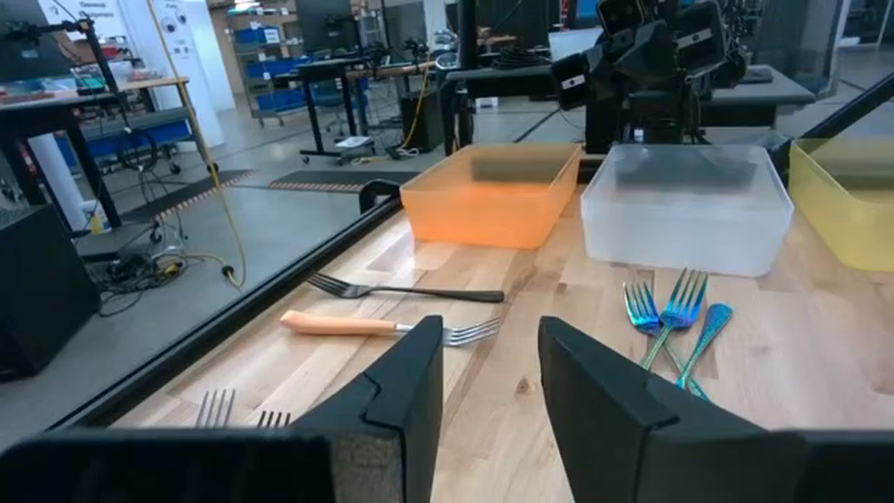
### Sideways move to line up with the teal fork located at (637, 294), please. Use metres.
Maybe 0.161 m to the right.

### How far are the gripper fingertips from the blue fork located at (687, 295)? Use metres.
About 0.357 m straight-line.

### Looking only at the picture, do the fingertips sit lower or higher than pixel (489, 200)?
The fingertips are lower in the picture.

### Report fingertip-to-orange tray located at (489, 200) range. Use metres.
About 0.411 m.

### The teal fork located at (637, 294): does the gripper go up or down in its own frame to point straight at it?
Go down.

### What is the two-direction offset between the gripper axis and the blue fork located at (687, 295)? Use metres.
You'd move 0.201 m to the right and 0.116 m down.

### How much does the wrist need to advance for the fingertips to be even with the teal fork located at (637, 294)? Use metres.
Around 0.283 m to go.

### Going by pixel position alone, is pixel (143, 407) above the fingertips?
No.

